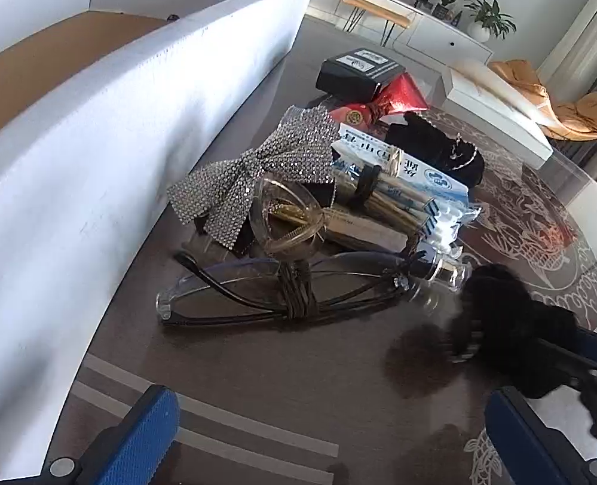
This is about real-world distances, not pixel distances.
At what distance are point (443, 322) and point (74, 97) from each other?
21.4 cm

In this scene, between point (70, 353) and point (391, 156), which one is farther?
point (391, 156)

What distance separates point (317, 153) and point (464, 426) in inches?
6.28

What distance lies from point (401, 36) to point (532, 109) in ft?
7.708

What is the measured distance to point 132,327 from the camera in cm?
15.1

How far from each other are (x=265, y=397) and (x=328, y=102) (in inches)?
11.07

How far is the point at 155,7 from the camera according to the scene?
1.262ft

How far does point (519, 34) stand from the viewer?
2.211 metres

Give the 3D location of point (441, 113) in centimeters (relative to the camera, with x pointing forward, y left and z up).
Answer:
(44.0, -18.4, 17.5)

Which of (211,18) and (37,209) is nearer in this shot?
(37,209)

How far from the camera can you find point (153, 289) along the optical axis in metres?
0.167

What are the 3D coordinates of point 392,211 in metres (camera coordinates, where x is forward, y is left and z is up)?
(0.226, -0.059, 0.020)

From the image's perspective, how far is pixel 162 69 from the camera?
0.119 metres

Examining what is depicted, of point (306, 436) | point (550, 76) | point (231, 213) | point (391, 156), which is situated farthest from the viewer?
point (550, 76)

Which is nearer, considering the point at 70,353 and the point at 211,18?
the point at 70,353

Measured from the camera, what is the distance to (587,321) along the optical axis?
0.861 feet

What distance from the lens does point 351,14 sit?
240.0 cm

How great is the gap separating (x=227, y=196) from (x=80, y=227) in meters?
0.076

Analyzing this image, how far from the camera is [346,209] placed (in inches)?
9.03

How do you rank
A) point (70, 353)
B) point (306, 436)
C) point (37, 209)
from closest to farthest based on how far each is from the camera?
1. point (37, 209)
2. point (70, 353)
3. point (306, 436)

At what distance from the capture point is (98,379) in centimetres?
13.1

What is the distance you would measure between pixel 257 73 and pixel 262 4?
0.315ft

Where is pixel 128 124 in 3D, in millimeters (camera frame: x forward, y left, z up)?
(113, 59, 42)
